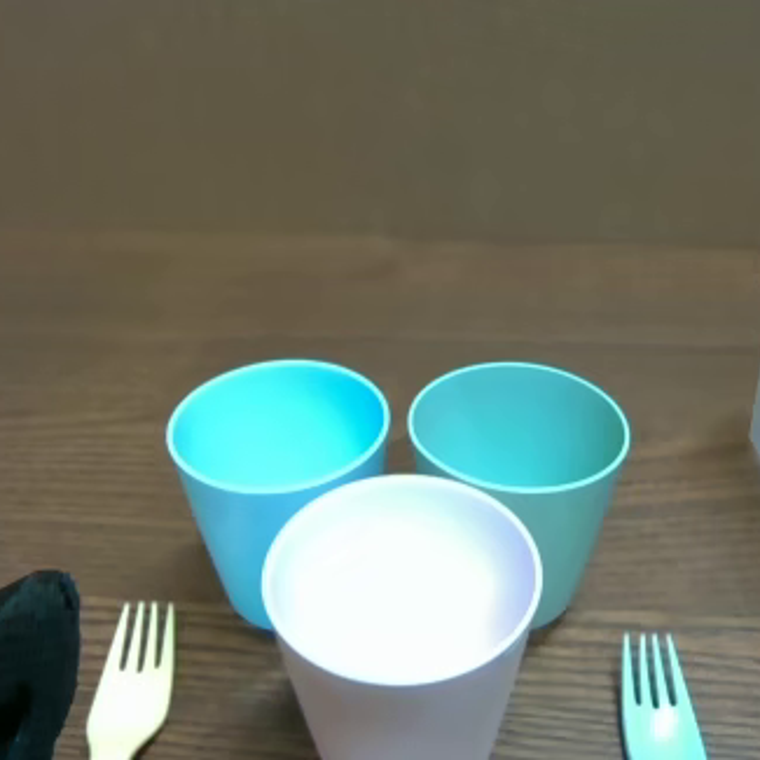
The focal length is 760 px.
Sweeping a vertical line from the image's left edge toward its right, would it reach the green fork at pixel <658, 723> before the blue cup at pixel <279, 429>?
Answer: no
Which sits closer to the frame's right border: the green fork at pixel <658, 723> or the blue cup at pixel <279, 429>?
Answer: the green fork
